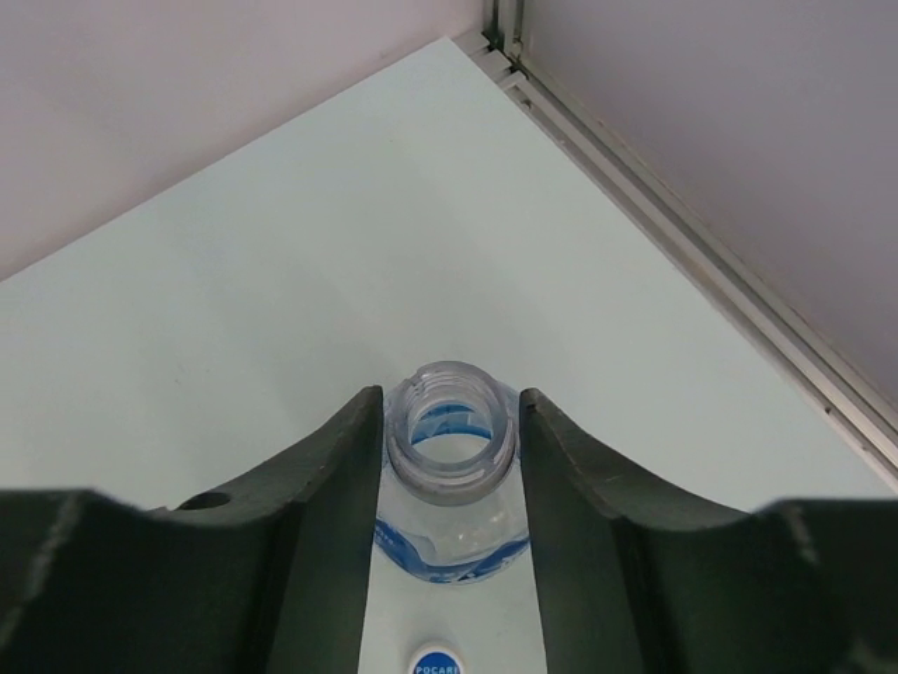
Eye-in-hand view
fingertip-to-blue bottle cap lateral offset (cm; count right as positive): -0.8
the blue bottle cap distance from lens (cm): 26.8
